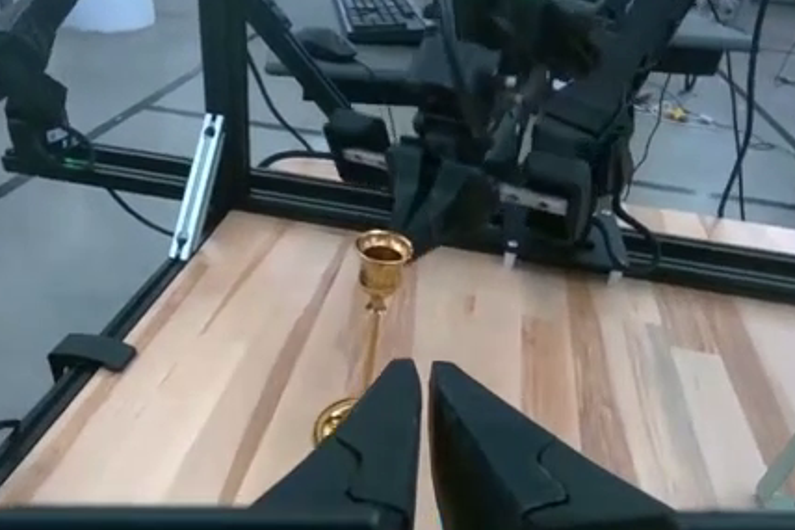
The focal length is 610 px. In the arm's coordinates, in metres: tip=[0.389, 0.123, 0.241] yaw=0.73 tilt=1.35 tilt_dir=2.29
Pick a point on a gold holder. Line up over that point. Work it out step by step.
Gold holder: at (385, 248)
Spot straight below the gripper: below the image
Error right in the image: about 0.004 m
Error up in the image: about 0.211 m
Image right, in the arm's axes = (cos(yaw), sin(yaw)) = (cos(0.73), sin(0.73)) = (0.745, 0.667)
Image up, in the arm's axes = (-sin(yaw), cos(yaw)) = (-0.667, 0.745)
Move = error right * image right + error up * image up = 0.004 * (0.745, 0.667) + 0.211 * (-0.667, 0.745) = (-0.138, 0.160) m
New position = tip + move = (0.389, 0.123) + (-0.138, 0.160) = (0.251, 0.283) m
Distance to move = sqrt((-0.138)^2 + 0.160^2) = 0.211 m
Lined up before the move (within 0.02 m)? 0.211 >= 0.02, so no
